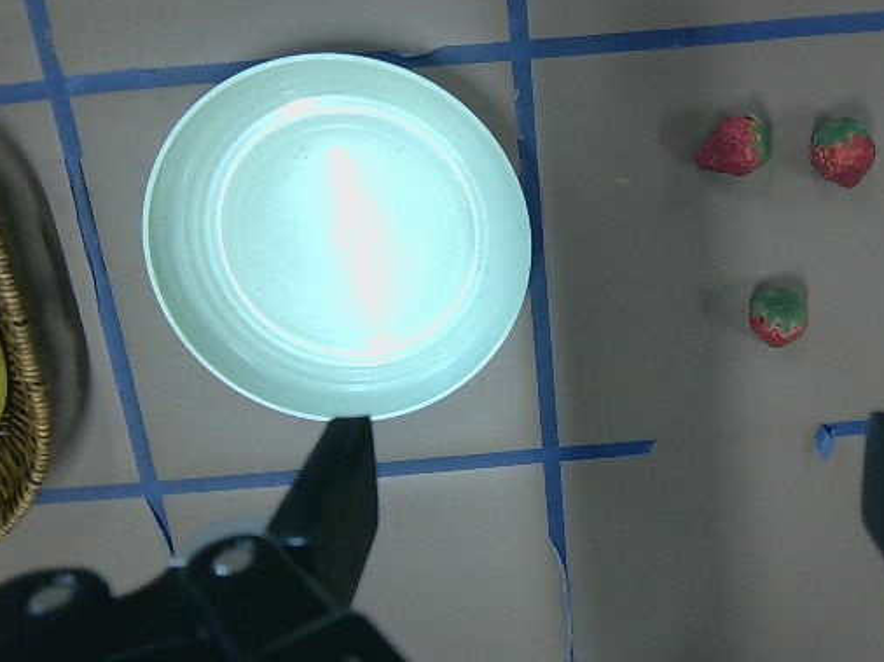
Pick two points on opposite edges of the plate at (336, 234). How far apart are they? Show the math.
Actual size ≈ 19.8 cm
Edge pixels: (142, 237), (530, 237)
Size in pixels = 530 − 142 = 388 px
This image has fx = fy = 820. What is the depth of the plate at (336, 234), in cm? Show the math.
Depth = focal length × actual size / size in pixels = 820 × 19.8 / 388 = 41.8 cm
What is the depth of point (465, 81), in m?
0.42
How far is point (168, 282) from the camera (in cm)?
42.7
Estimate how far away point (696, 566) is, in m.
0.52
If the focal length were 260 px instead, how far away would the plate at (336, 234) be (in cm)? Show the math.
Depth = focal length × actual size / size in pixels = 260 × 19.8 / 388 = 13.3 cm
